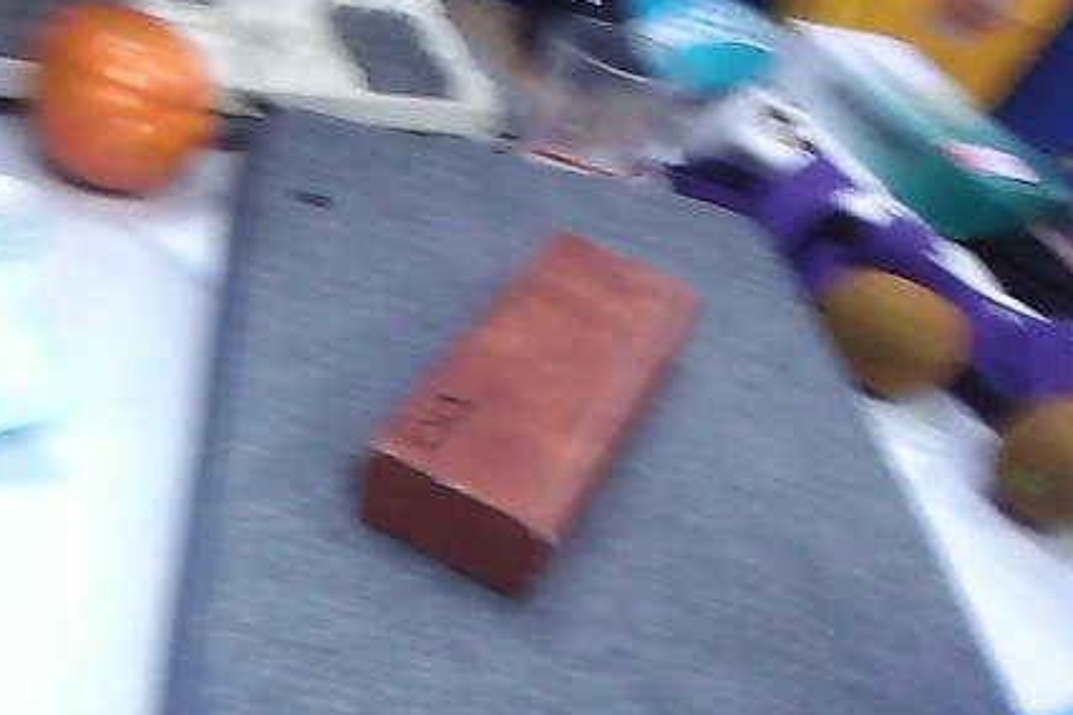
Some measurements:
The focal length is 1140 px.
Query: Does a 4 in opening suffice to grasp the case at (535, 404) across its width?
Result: Yes
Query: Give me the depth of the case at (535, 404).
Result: ~378 mm
